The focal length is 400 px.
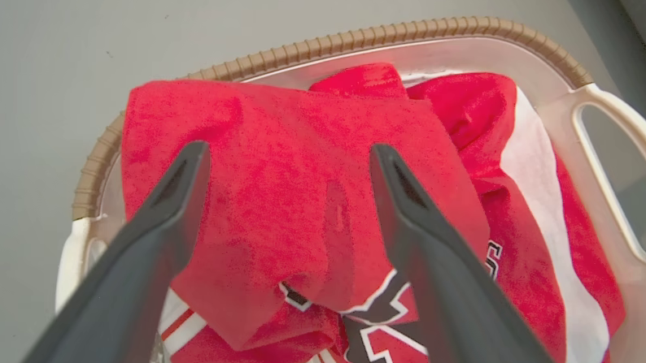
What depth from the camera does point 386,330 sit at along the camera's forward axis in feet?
0.648

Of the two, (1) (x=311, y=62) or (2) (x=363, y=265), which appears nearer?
(2) (x=363, y=265)

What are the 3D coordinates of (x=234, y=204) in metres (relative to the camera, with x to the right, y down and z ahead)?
(-0.030, 0.008, 0.136)

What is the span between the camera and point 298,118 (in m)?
0.157

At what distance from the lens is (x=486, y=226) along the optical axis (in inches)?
8.30

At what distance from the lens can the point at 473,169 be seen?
9.59 inches

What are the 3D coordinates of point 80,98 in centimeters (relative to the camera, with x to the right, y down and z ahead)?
(-21.3, -7.2, 32.3)

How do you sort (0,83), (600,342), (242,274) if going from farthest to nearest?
(0,83) > (600,342) > (242,274)

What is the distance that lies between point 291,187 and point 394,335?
0.101 metres

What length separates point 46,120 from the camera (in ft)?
1.030

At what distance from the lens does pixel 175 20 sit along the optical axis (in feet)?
1.158

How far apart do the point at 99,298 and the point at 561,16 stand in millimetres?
538

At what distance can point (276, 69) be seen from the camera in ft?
0.700

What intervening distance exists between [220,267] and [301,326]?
0.196 feet

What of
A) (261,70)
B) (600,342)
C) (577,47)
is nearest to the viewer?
(261,70)

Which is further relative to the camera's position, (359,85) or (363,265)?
(359,85)

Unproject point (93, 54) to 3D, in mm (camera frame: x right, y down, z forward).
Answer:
(-208, -115, 331)

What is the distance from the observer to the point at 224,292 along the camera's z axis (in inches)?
5.83

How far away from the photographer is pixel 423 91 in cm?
25.8

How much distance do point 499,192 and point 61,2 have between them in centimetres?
39.6

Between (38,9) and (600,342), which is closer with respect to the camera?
(600,342)

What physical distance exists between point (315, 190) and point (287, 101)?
0.042 meters

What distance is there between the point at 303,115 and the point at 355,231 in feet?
0.165
